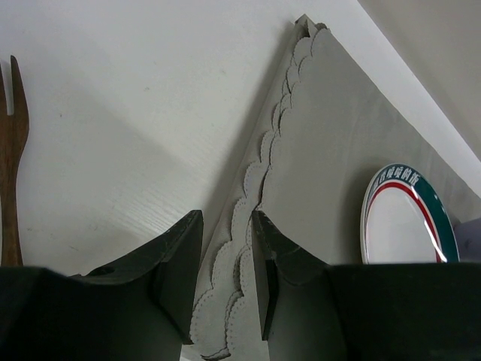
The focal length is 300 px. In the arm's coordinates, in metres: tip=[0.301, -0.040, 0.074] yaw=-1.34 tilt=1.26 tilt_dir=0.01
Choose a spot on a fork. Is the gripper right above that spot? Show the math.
Fork: pixel (13, 125)
Where the gripper would land: (180, 233)
Offset right in the image ≈ -0.104 m
Offset up in the image ≈ 0.052 m
Image right, in the arm's axes = (cos(yaw), sin(yaw)) = (cos(-1.34), sin(-1.34)) = (0.229, -0.973)
Image up, in the arm's axes = (-sin(yaw), cos(yaw)) = (0.973, 0.229)
Move = offset right × image right + offset up × image up = -0.104 × (0.229, -0.973) + 0.052 × (0.973, 0.229) = (0.027, 0.113) m
Target = tip + move = (0.301, -0.040) + (0.027, 0.113) = (0.328, 0.073) m
Distance to move = √(0.027² + 0.113²) = 0.116 m
Lined up (within 0.02 m)? 0.116 ≥ 0.02, so no
